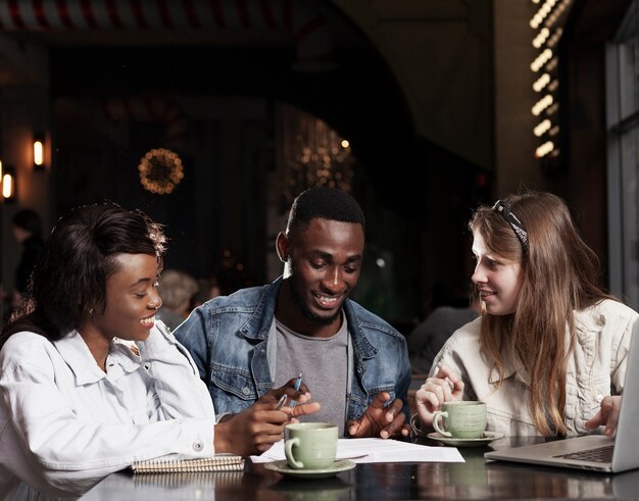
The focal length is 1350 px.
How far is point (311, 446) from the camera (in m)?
2.314
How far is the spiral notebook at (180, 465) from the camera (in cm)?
242.3
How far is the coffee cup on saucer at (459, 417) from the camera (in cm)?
271.3
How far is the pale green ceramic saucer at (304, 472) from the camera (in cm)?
231.9
